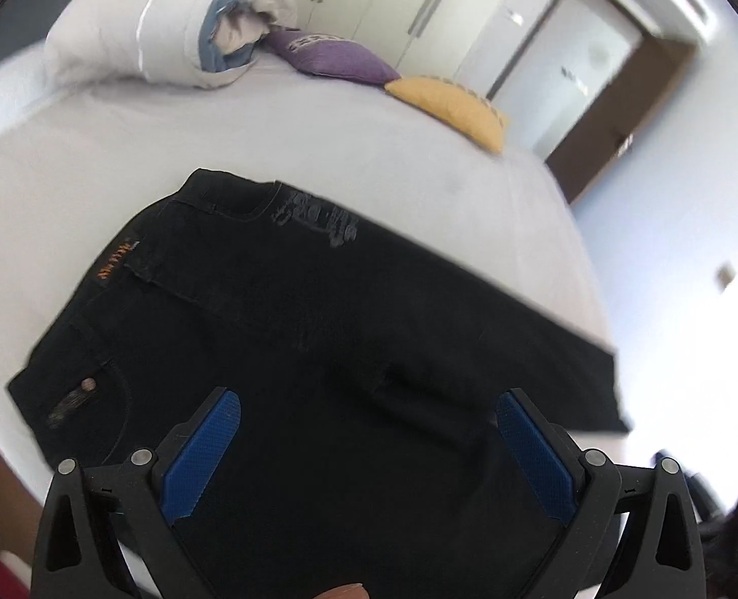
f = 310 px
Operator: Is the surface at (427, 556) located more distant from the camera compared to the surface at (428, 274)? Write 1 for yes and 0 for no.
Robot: 0
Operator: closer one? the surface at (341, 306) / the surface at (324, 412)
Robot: The surface at (324, 412)
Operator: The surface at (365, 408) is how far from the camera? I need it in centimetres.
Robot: 30.0 cm
